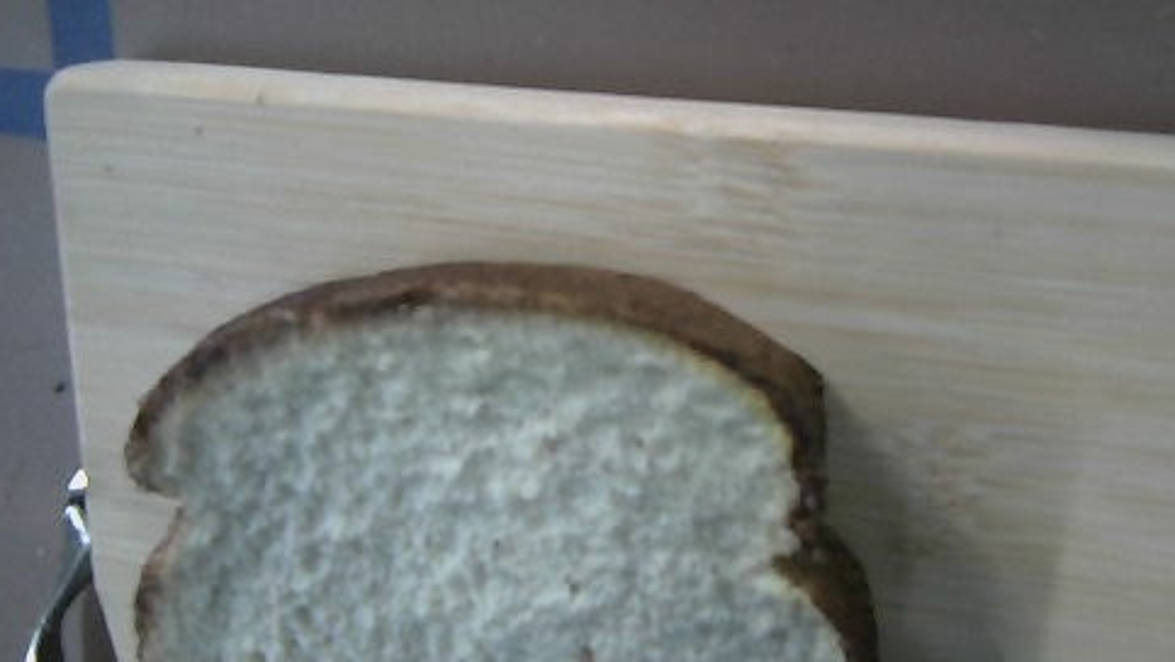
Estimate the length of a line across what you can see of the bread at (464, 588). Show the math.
Physical size ≈ 9.7 cm
Opposite edges: (139, 588), (864, 588)
Apparent size = 864 - 139 = 725 px
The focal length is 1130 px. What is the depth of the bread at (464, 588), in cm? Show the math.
Distance from the camera = focal length × physical size / apparent size = 1130 × 9.7 / 725 = 15.1 cm
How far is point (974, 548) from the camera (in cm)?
14.5
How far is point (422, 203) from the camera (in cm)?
14.5
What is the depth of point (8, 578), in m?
0.20
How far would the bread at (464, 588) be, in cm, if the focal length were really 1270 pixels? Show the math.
Distance from the camera = focal length × physical size / apparent size = 1270 × 9.7 / 725 = 17.0 cm
